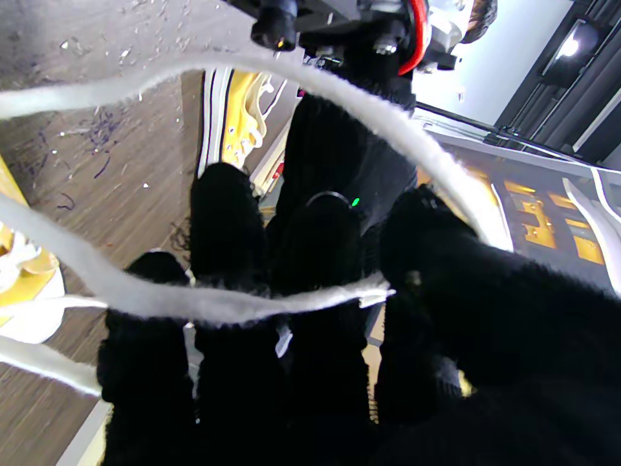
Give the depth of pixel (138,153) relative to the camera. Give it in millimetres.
332 millimetres

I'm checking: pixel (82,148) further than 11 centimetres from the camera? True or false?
True

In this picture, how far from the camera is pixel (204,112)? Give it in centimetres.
42.5 centimetres

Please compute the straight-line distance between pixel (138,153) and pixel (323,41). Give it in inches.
9.0 inches

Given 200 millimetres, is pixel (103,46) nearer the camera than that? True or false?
False

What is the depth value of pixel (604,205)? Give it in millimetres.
809 millimetres

